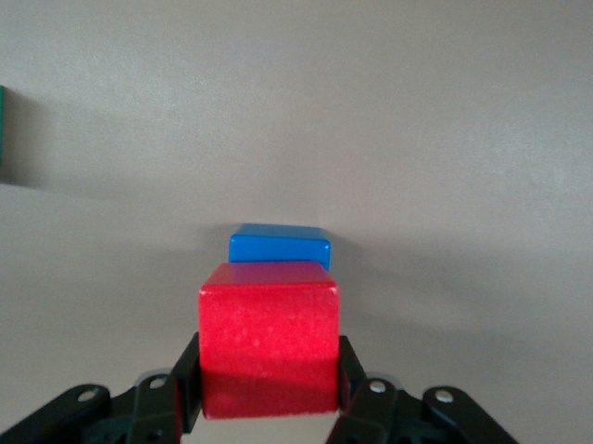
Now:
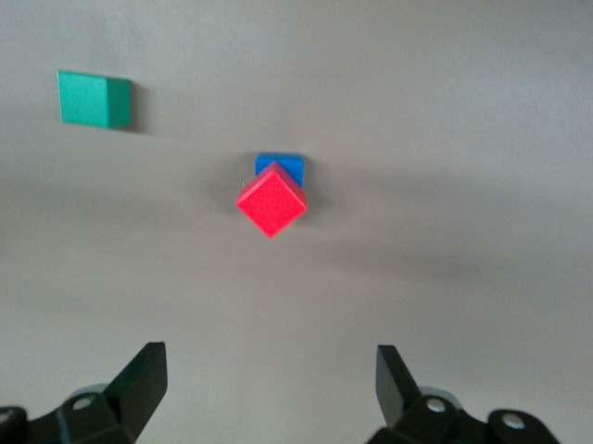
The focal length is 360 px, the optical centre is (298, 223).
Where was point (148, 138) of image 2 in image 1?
[34, 192]
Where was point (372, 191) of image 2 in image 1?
[448, 297]
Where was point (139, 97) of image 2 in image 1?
[20, 119]
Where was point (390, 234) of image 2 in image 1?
[479, 377]
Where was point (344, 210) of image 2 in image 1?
[395, 333]
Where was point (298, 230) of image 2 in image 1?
hidden
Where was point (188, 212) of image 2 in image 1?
[102, 333]
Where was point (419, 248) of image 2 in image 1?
[532, 403]
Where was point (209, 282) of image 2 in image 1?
out of view
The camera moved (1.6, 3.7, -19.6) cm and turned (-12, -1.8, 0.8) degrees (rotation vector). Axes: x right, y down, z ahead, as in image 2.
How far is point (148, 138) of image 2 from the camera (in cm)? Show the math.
Match in image 1: (34, 192)
Lens distortion: small
Corrected for the turn = (34, 192) rotated by (12, 1.8, -0.8) degrees = (40, 119)
Parallax in x = 40 - 148 = -108 px
Pixels from centre = 40 - 298 = -258 px
Depth = (focal length * move right - pixels from centre * move ahead) / parallax = (360 * 1.6 - (-258) * (-19.6)) / (-108) = (576 - 5056.8) / (-108) = -4480.8 / (-108) = 41.5 cm
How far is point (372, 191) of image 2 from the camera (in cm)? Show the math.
Match in image 1: (448, 297)
Lens distortion: small
Corrected for the turn = (448, 297) rotated by (12, 1.8, -0.8) degrees = (459, 219)
Parallax in x = 459 - 372 = 87 px
Pixels from centre = 459 - 298 = 161 px
Depth = (focal length * move right - pixels from centre * move ahead) / parallax = (360 * 1.6 - 161 * (-19.6)) / 87 = (576 - (-3155.6)) / 87 = 3731.6 / 87 = 42.9 cm
